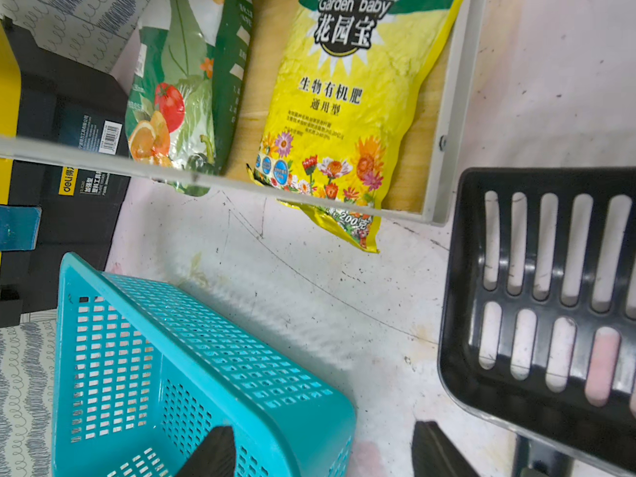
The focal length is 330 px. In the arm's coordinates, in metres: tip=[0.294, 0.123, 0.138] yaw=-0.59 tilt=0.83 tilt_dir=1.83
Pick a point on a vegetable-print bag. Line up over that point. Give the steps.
Vegetable-print bag: at (180, 94)
Where the gripper would land: (443, 365)
Gap right in the picture ≈ -0.153 m
Gap up in the picture ≈ 0.158 m
Picture right, in the arm's axes = (cos(yaw), sin(yaw)) = (cos(-0.59), sin(-0.59)) = (0.831, -0.556)
Picture up, in the arm's axes = (-sin(yaw), cos(yaw)) = (0.556, 0.831)
Move = gap right × picture right + gap up × picture up = -0.153 × (0.831, -0.556) + 0.158 × (0.556, 0.831) = (-0.039, 0.216) m
Goal = tip + move = (0.294, 0.123) + (-0.039, 0.216) = (0.255, 0.339) m
Length of the move = √((-0.039)² + 0.216²) = 0.219 m
Lined up to begin with (within 0.02 m)? 0.219 ≥ 0.02, so no
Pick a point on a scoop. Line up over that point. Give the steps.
Scoop: at (592, 297)
Where the gripper would land: (443, 365)
Gap right in the picture ≈ 0.062 m
Gap up in the picture ≈ 0.035 m
Picture right, in the arm's axes = (cos(yaw), sin(yaw)) = (cos(-0.59), sin(-0.59)) = (0.831, -0.556)
Picture up, in the arm's axes = (-sin(yaw), cos(yaw)) = (0.556, 0.831)
Move = gap right × picture right + gap up × picture up = 0.062 × (0.831, -0.556) + 0.035 × (0.556, 0.831) = (0.071, -0.005) m
Goal = tip + move = (0.294, 0.123) + (0.071, -0.005) = (0.365, 0.118) m
Length of the move = √(0.071² + (-0.005)²) = 0.071 m
Lined up to begin with (within 0.02 m)? 0.071 ≥ 0.02, so no
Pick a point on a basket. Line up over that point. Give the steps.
Basket: at (211, 333)
Where the gripper would land: (443, 365)
Gap right in the picture ≈ -0.182 m
Gap up in the picture ≈ -0.001 m
Picture right, in the arm's axes = (cos(yaw), sin(yaw)) = (cos(-0.59), sin(-0.59)) = (0.831, -0.556)
Picture up, in the arm's axes = (-sin(yaw), cos(yaw)) = (0.556, 0.831)
Move = gap right × picture right + gap up × picture up = -0.182 × (0.831, -0.556) + (-0.001) × (0.556, 0.831) = (-0.152, 0.100) m
Goal = tip + move = (0.294, 0.123) + (-0.152, 0.100) = (0.142, 0.223) m
Length of the move = √((-0.152)² + 0.100²) = 0.182 m
Lined up to begin with (within 0.02 m)? 0.182 ≥ 0.02, so no
